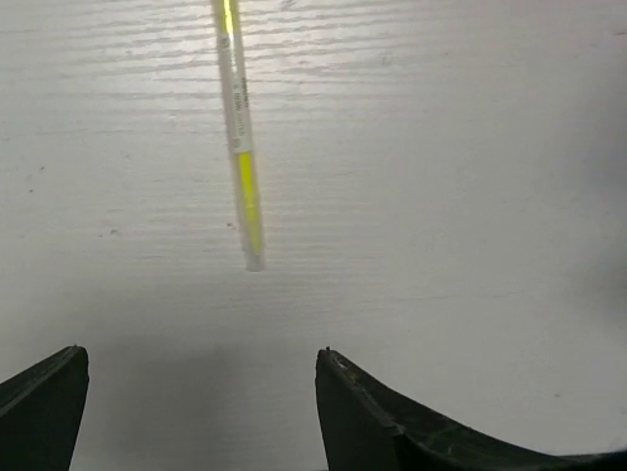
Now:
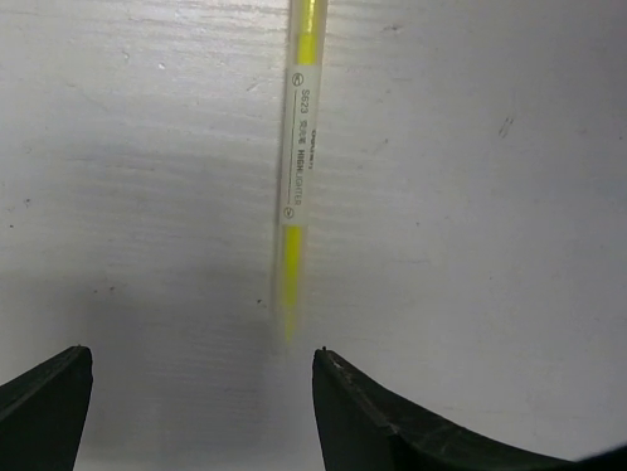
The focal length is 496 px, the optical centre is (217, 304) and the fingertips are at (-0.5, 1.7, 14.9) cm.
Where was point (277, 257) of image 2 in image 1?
[236, 182]
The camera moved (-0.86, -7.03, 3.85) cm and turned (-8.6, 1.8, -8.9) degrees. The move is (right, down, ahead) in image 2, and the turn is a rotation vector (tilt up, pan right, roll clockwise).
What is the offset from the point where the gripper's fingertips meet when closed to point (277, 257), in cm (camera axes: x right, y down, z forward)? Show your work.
In image 1: (236, 182)
Lens distortion: small
Corrected for the turn = (236, 182) rotated by (8.6, -1.8, 8.9) degrees = (247, 103)
Disparity in y = 103 - 257 = -154 px
Pixels from centre = 103 - 304 = -201 px
Depth = (focal length * move down - pixels from centre * move ahead) / disparity = (496 * (-7.03) - (-201) * 3.85) / (-154) = (-3486.88 - (-773.85)) / (-154) = -2713.03 / (-154) = 17.6 cm
Right of the camera = (x - centre x) * depth / focal length = (277 - 217) * 17.6 / 496 = 2.1 cm
Down from the camera = (y - centre y) * depth / focal length = (257 - 304) * 17.6 / 496 = -1.7 cm
From the fingertips = (right, down, depth) - fingertips = (2.1, -1.7, 17.6) - (-0.5, 1.7, 14.9) = (2.6, -3.4, 2.7) cm
If I closed now, would that point be between the fingertips? no
